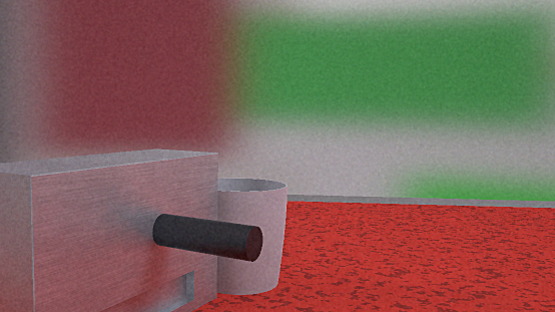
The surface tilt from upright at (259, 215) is 2°.
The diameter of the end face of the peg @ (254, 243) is 21 mm.
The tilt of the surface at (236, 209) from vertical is 2°.
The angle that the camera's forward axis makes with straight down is 85°.
